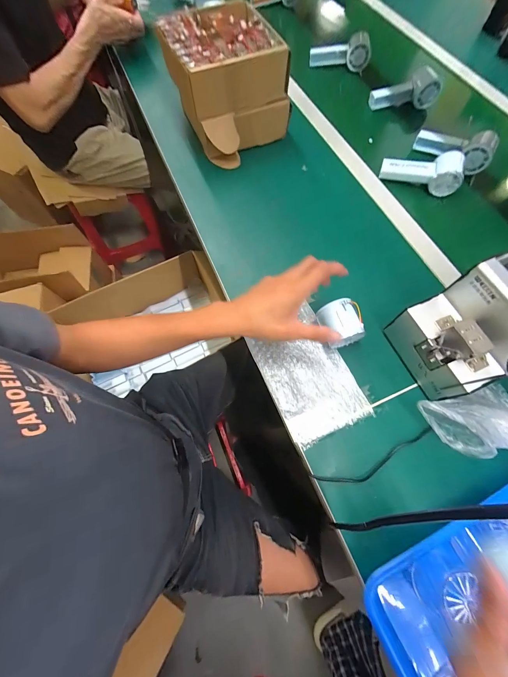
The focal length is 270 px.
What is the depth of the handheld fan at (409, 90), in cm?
61.9
